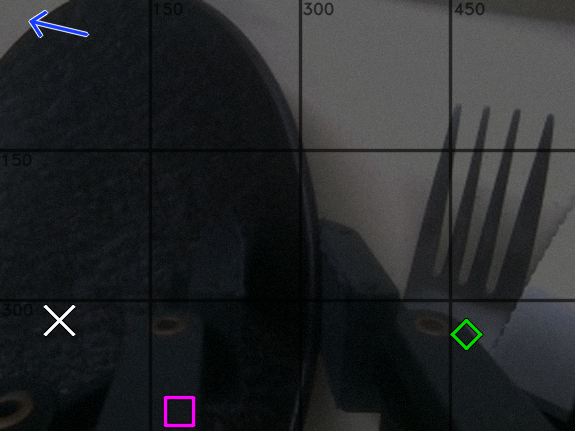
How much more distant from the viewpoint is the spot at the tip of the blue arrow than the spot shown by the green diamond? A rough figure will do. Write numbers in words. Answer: One hundred forty-two millimetres
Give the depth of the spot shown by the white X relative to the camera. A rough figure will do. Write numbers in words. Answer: One hundred forty-eight millimetres
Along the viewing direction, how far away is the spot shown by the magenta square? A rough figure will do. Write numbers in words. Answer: Fifty-one millimetres
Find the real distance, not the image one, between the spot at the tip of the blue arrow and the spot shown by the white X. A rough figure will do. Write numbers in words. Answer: One hundred fifty-eight millimetres
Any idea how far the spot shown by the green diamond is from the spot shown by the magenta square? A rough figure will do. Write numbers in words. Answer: Forty-four millimetres
